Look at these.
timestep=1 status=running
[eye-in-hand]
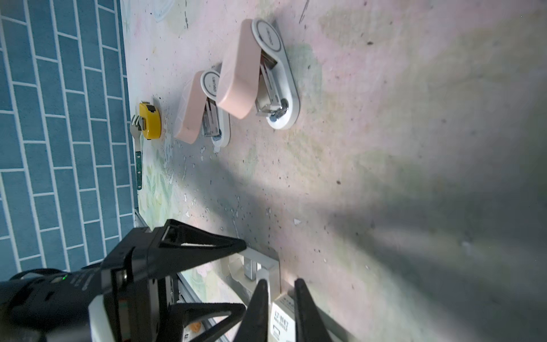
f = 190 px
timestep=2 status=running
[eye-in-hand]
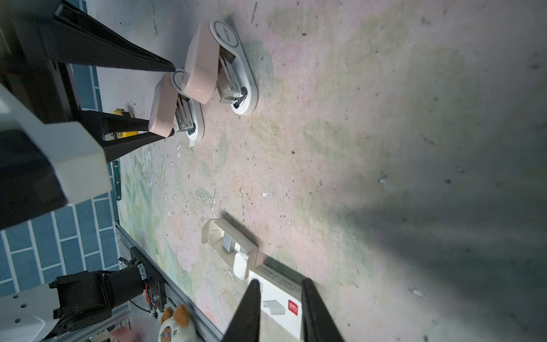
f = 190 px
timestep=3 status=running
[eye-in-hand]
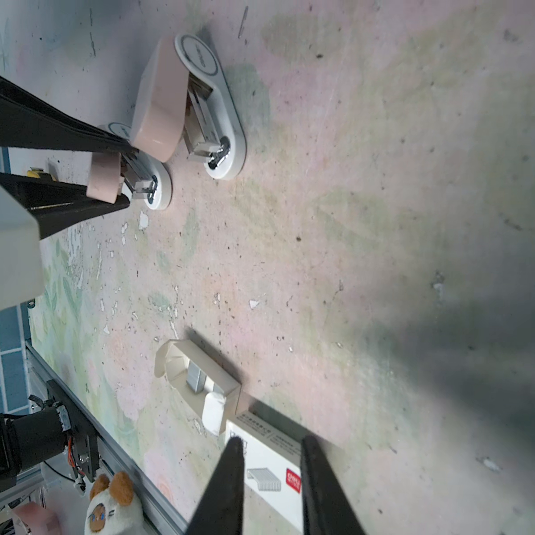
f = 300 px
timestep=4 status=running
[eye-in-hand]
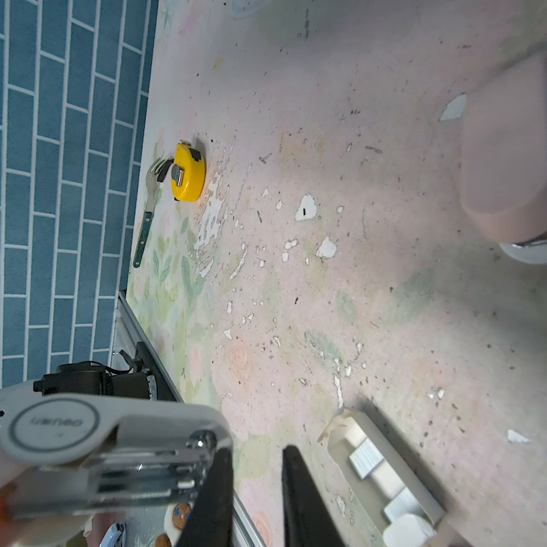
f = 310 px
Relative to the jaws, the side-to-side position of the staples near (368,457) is 66 mm right.
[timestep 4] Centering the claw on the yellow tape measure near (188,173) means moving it 68 mm left and 37 mm up.
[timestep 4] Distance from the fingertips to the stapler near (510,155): 117 mm.
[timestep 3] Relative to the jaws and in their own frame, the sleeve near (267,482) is 1 mm right, 62 mm down and 29 mm forward.
